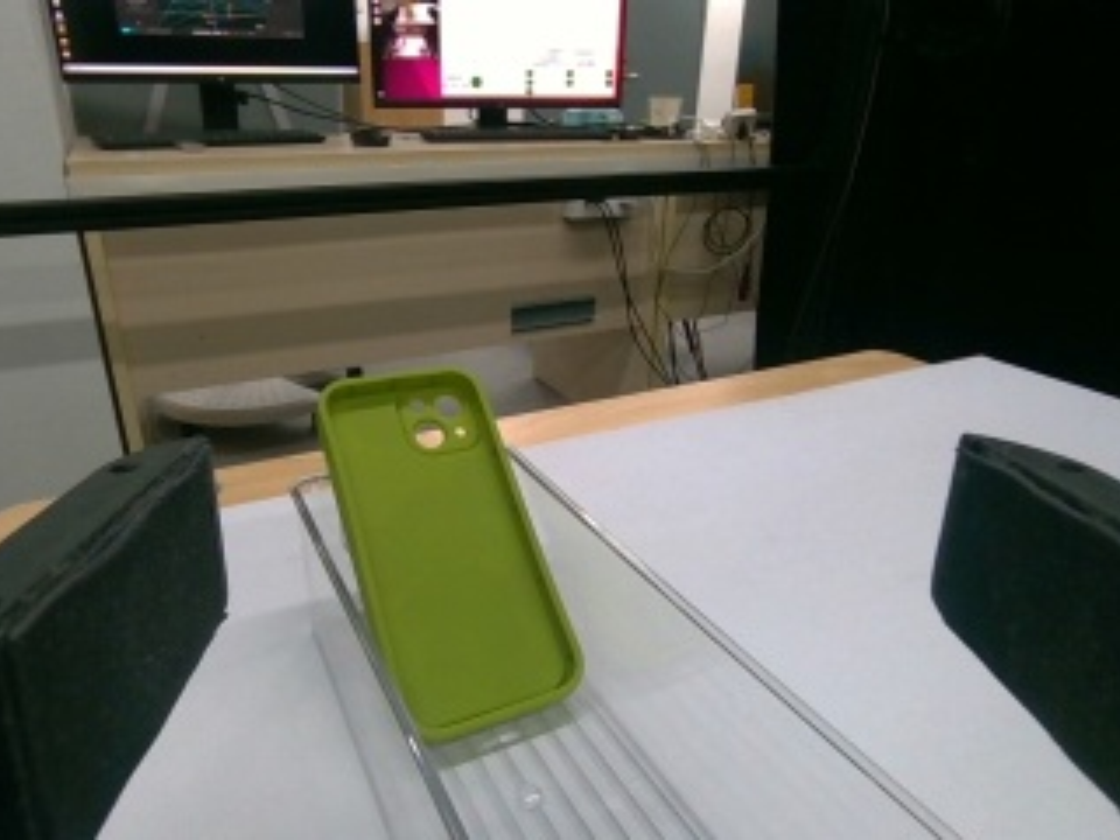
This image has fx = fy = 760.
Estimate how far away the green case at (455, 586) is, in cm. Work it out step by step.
Actual size ~ 15.2 cm
Endpoints: (378, 379), (505, 720)
Apparent size = sqrt((505 - 378)**2 + (720 - 379)**2) = 364 px
Distance = focal length * actual size / apparent size = 760 * 15.2 / 364 = 31.7 cm
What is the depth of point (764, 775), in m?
0.266
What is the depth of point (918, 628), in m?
0.343
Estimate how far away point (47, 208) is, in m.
0.948
